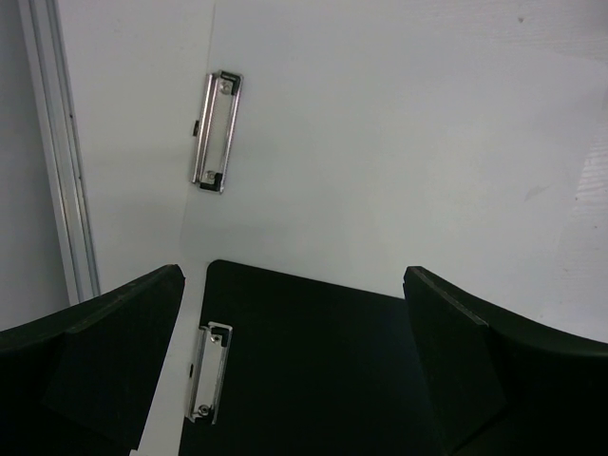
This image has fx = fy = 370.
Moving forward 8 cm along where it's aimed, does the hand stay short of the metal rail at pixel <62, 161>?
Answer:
yes
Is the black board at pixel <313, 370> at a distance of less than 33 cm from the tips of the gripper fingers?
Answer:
yes
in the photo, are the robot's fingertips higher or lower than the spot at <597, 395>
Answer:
higher
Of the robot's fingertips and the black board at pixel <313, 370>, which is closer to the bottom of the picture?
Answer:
the black board at pixel <313, 370>
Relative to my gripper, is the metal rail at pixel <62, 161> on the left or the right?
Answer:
left
